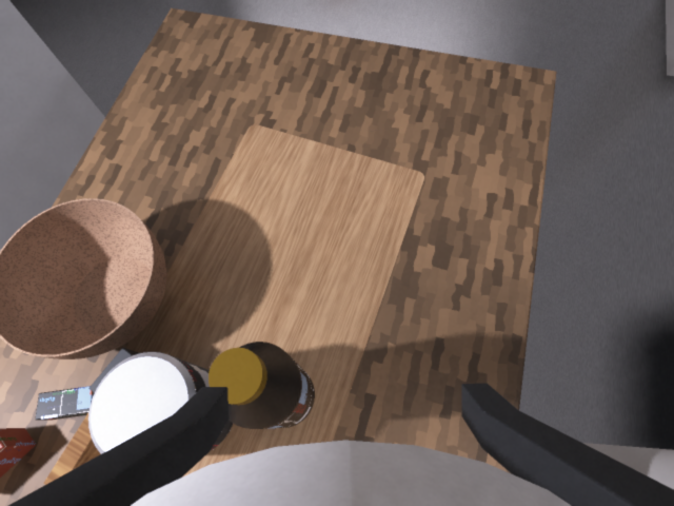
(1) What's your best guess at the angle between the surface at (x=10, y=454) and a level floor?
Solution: About 90°.
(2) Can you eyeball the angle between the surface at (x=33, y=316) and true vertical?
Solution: About 24°.
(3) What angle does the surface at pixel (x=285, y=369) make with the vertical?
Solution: About 24°.
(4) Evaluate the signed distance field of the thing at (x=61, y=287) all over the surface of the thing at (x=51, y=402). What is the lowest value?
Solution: About 2.8 centimetres.
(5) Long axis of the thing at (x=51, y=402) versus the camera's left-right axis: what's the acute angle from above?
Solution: About 7°.
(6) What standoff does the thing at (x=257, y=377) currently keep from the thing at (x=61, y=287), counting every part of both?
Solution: About 10.3 centimetres.
